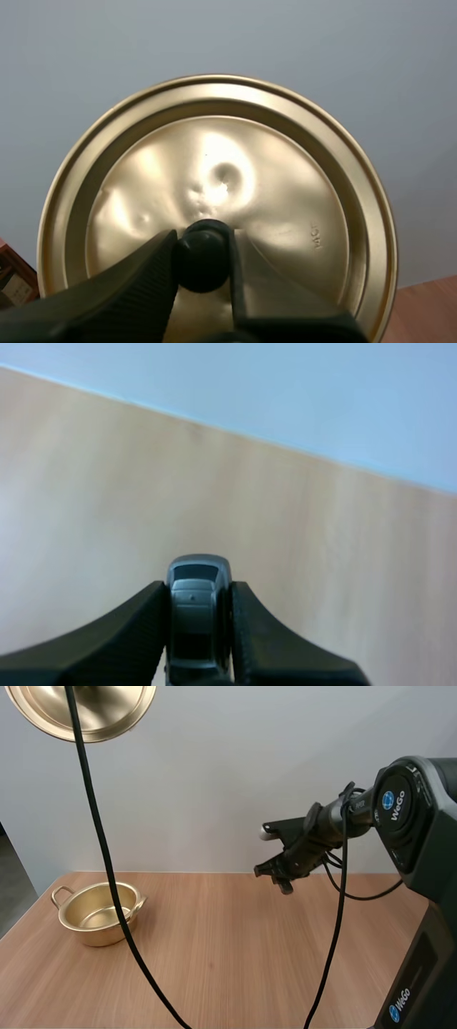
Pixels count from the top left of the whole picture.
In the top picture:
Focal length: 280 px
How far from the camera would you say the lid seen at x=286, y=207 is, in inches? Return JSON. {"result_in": 5.9}
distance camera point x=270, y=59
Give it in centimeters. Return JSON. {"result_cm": 36.6}
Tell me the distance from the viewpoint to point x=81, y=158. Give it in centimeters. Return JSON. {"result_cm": 15.0}
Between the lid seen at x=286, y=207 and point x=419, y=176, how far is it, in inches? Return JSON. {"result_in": 16.4}
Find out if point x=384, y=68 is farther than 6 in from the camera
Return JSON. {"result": true}
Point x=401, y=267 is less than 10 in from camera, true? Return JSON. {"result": false}
